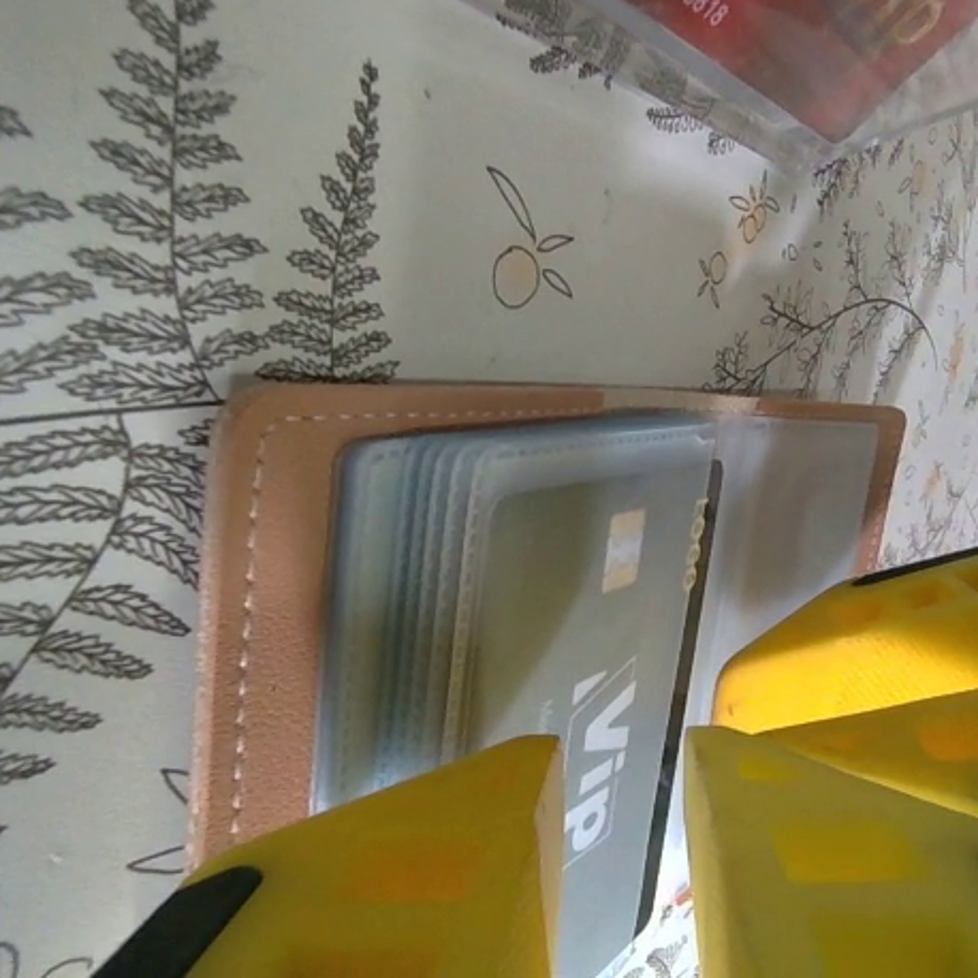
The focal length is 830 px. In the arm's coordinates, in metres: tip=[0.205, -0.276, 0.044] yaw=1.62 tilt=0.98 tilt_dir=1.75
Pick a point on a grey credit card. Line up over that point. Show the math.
Grey credit card: at (592, 658)
Going straight down, the gripper lands at: (514, 721)
Gap right in the image ~ 0.015 m
Gap up in the image ~ 0.000 m
Image right, in the arm's axes = (cos(yaw), sin(yaw)) = (cos(1.62), sin(1.62)) = (-0.049, 0.999)
Image up, in the arm's axes = (-sin(yaw), cos(yaw)) = (-0.999, -0.049)
Move = gap right * image right + gap up * image up = 0.015 * (-0.049, 0.999) + 0.000 * (-0.999, -0.049) = (-0.001, 0.015) m
New position = tip + move = (0.205, -0.276) + (-0.001, 0.015) = (0.204, -0.261) m
Length of the move = sqrt((-0.001)**2 + 0.015**2) = 0.015 m
Lined up before the move (within 0.02 m)? 0.015 < 0.02, so yes
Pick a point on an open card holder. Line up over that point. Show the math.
Open card holder: at (261, 594)
Going straight down, the gripper lands at: (514, 721)
Gap right in the image ~ -0.025 m
Gap up in the image ~ 0.026 m
Image right, in the arm's axes = (cos(yaw), sin(yaw)) = (cos(1.62), sin(1.62)) = (-0.049, 0.999)
Image up, in the arm's axes = (-sin(yaw), cos(yaw)) = (-0.999, -0.049)
Move = gap right * image right + gap up * image up = -0.025 * (-0.049, 0.999) + 0.026 * (-0.999, -0.049) = (-0.025, -0.026) m
New position = tip + move = (0.205, -0.276) + (-0.025, -0.026) = (0.180, -0.302) m
Length of the move = sqrt((-0.025)**2 + (-0.026)**2) = 0.036 m
Lined up before the move (within 0.02 m)? 0.036 >= 0.02, so no
